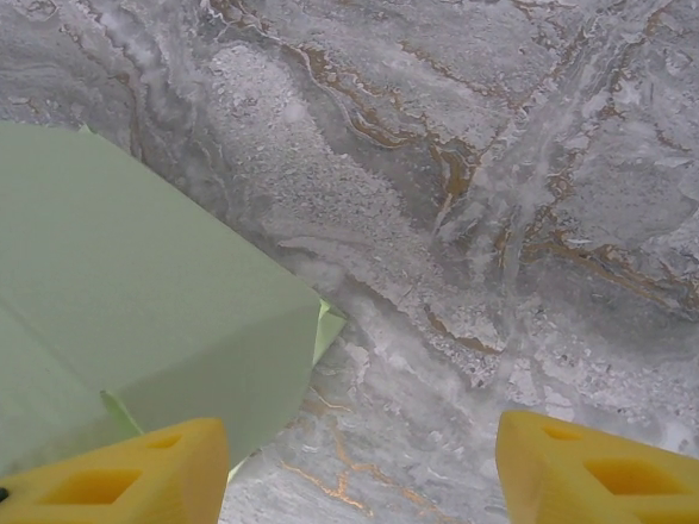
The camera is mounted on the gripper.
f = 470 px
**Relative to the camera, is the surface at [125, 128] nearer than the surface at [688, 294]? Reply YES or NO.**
NO.

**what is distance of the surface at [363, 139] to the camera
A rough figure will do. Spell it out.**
Two hundred forty-five millimetres.

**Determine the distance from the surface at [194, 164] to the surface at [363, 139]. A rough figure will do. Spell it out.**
Ninety-five millimetres.

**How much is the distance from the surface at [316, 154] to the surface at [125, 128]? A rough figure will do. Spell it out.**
One hundred eighteen millimetres.

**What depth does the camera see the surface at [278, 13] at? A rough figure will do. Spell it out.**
Two hundred seventy-two millimetres.

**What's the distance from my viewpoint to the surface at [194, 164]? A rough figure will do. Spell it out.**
Two hundred sixty millimetres.

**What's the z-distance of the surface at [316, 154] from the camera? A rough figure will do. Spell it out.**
Two hundred forty-eight millimetres.

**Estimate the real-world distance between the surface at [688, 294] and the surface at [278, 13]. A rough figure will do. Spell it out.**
Two hundred sixty millimetres.

